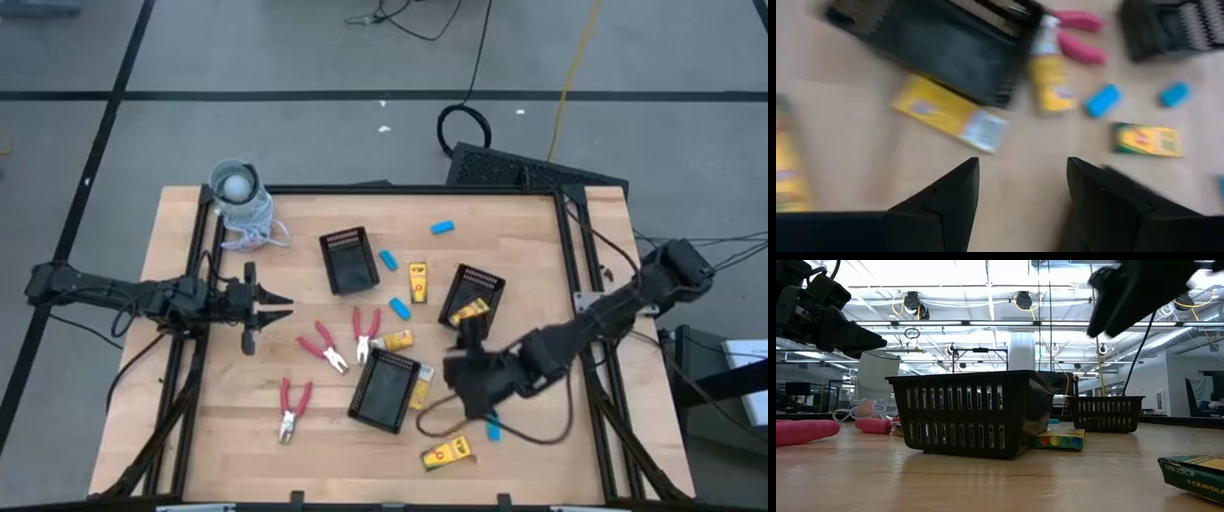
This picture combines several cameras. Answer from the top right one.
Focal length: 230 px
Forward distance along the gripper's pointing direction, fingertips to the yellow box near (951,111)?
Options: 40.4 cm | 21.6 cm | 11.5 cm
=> 11.5 cm
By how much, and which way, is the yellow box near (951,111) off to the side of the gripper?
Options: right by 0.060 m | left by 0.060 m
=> left by 0.060 m
